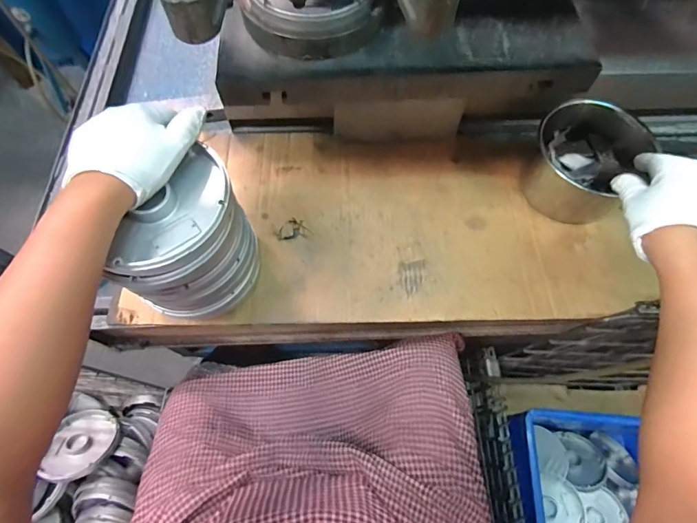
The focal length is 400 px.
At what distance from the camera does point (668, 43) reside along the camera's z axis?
0.557 meters

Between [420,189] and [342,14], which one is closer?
[342,14]

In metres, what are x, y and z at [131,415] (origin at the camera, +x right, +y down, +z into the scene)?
(-0.456, 0.324, 0.833)

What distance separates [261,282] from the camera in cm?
51.0

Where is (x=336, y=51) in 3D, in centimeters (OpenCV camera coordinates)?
(-1.3, -22.9, 43.1)

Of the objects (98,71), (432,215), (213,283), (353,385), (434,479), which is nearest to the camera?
(213,283)

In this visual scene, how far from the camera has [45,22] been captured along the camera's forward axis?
4.449ft

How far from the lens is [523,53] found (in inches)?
17.32

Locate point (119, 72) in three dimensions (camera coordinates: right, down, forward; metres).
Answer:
(-0.480, -0.396, 0.829)

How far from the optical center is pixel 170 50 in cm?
89.0

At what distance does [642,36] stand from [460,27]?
31.0 centimetres

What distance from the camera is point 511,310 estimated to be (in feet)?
1.620

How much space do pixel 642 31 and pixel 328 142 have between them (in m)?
0.475

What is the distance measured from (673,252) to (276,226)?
0.428 meters

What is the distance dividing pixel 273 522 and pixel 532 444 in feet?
1.886

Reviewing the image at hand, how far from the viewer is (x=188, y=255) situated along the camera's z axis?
33.6cm

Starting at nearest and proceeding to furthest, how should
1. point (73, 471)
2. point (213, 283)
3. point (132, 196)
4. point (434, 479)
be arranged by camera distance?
point (132, 196) → point (213, 283) → point (434, 479) → point (73, 471)

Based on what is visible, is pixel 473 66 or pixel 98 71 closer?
pixel 473 66

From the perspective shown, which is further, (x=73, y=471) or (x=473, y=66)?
(x=73, y=471)

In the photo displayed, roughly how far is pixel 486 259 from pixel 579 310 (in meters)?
0.128

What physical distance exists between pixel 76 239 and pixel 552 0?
57.7 centimetres

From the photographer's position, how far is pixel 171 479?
529 millimetres

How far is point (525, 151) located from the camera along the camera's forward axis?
602 millimetres
